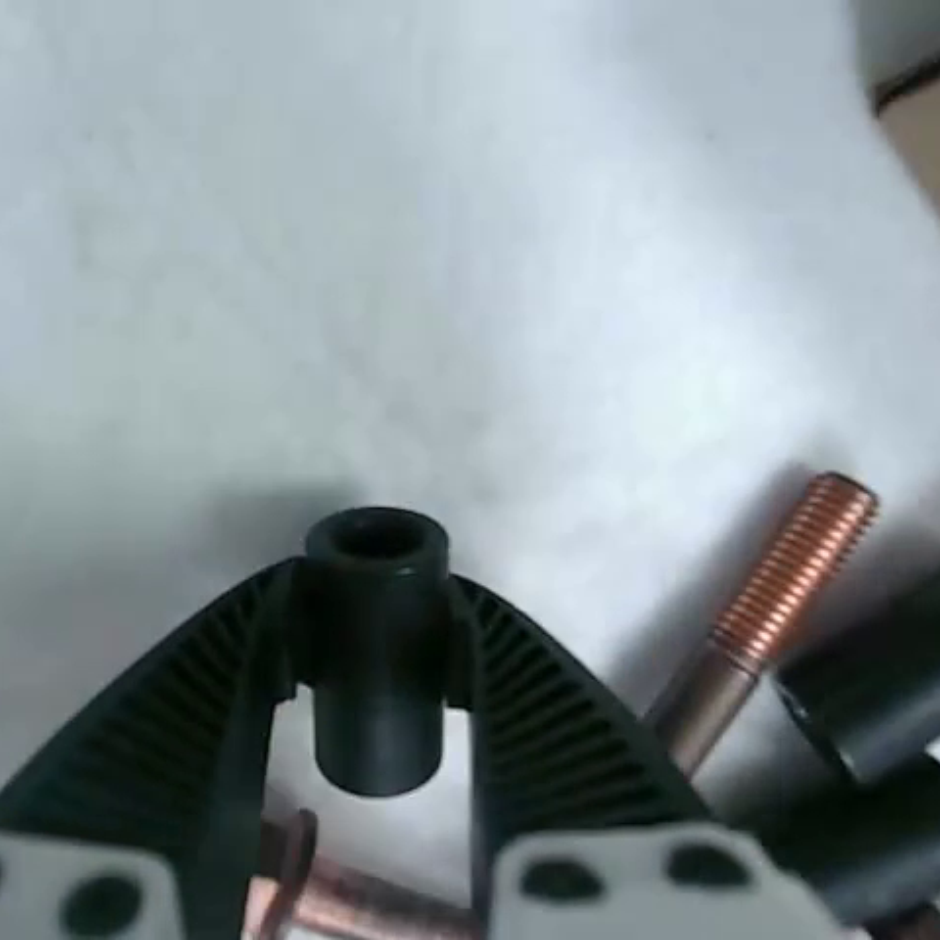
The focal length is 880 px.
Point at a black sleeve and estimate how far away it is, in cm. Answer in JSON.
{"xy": [376, 686], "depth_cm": 11.8}
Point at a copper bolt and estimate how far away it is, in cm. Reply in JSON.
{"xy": [760, 610], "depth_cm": 12.2}
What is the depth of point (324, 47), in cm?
11.9
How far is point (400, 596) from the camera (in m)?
0.112
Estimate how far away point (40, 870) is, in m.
0.074
